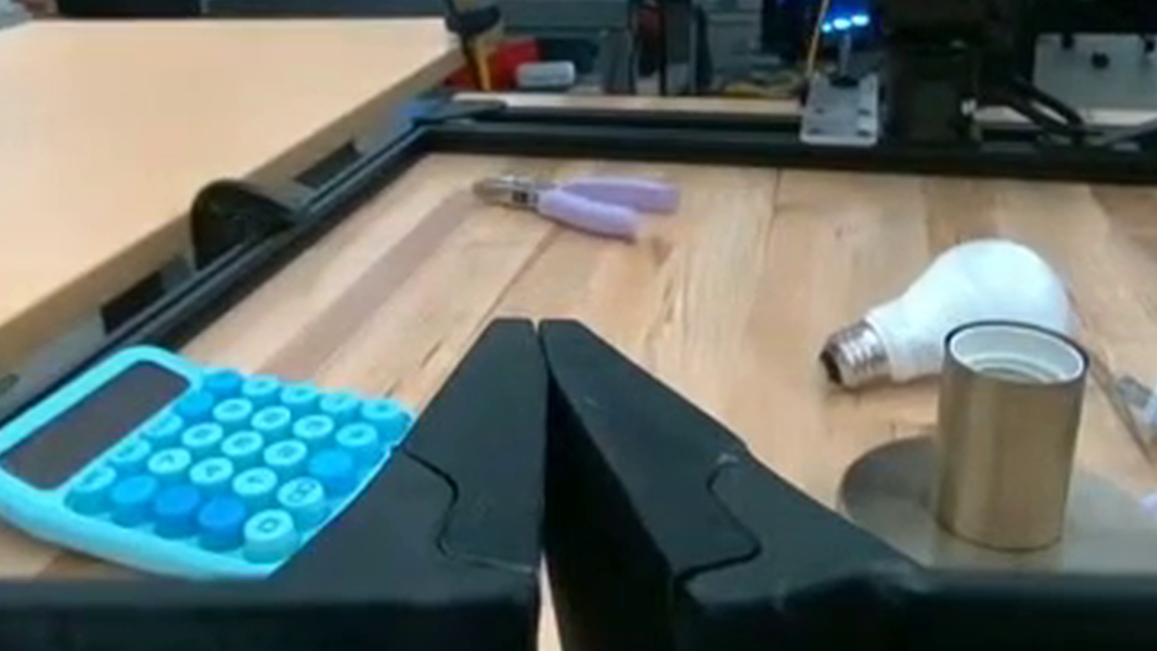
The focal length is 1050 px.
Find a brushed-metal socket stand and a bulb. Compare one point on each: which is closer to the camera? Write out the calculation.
Brushed-metal socket stand: at (978, 497), depth ≈ 32.7 cm
Bulb: at (994, 281), depth ≈ 44.3 cm
Comparison: 32.7 < 44.3
Closer to the camera: brushed-metal socket stand
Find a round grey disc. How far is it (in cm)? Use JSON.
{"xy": [1113, 539], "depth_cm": 32.9}
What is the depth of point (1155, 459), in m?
0.393
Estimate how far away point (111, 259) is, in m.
0.639
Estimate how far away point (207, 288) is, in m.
0.577
